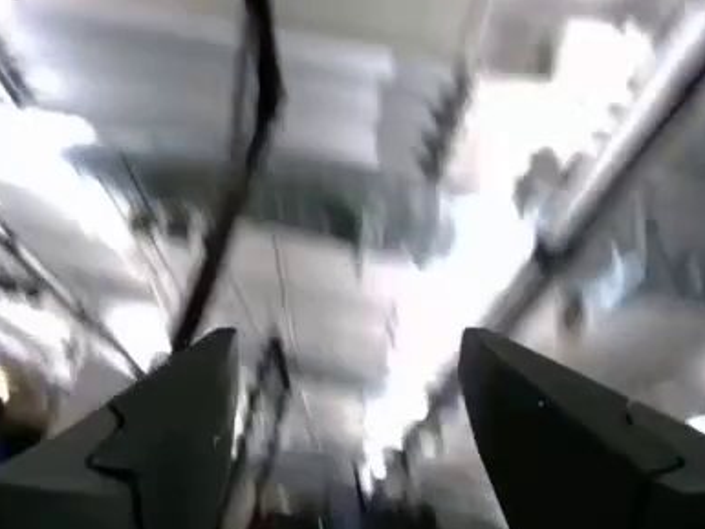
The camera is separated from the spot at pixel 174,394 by 3.0 inches.
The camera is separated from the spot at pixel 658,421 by 2.8 inches.
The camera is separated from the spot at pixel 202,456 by 3.2 inches.
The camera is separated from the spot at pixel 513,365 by 3.5 inches.
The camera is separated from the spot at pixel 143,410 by 2.8 inches.
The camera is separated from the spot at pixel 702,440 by 2.7 inches.
